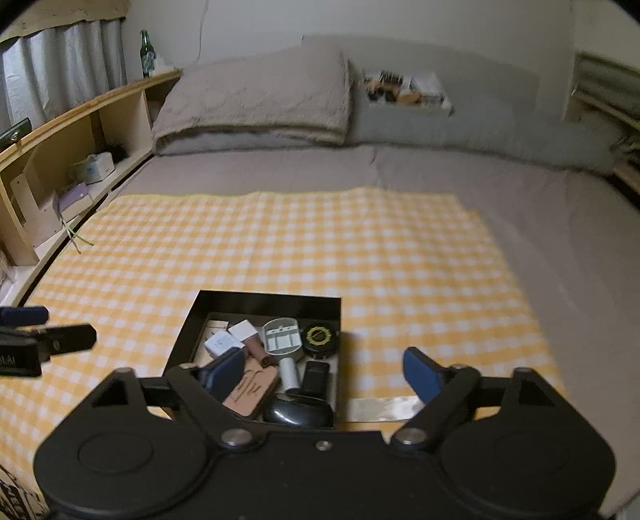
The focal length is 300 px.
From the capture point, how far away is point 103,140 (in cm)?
88.6

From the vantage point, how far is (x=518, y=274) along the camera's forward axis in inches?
19.34

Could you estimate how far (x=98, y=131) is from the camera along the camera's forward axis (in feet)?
2.76

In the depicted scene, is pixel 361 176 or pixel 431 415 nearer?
pixel 431 415

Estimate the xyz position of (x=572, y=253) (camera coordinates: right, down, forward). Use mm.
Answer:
(596, -71, 532)

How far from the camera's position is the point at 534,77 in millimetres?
911

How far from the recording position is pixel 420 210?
0.64 metres

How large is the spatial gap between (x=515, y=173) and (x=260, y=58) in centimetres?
98.3

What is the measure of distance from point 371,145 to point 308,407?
0.90 meters

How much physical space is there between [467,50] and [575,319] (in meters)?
1.19

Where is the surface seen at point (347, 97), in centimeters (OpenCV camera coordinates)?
(7.8, -58.7, 82.6)

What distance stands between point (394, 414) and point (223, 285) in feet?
1.12

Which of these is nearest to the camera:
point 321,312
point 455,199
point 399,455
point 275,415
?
point 399,455

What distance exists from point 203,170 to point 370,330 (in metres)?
0.72

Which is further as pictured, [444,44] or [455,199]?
[444,44]

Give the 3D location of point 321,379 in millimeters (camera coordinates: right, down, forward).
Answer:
(-1, 113, 339)

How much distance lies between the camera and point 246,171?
2.684 ft

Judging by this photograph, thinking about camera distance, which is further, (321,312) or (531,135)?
(531,135)

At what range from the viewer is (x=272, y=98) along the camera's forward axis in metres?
0.82

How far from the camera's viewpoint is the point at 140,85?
745mm

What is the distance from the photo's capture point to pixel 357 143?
37.15 inches

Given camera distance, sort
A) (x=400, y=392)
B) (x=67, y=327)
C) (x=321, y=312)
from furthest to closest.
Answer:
(x=321, y=312) > (x=400, y=392) > (x=67, y=327)

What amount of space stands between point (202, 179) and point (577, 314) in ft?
3.19
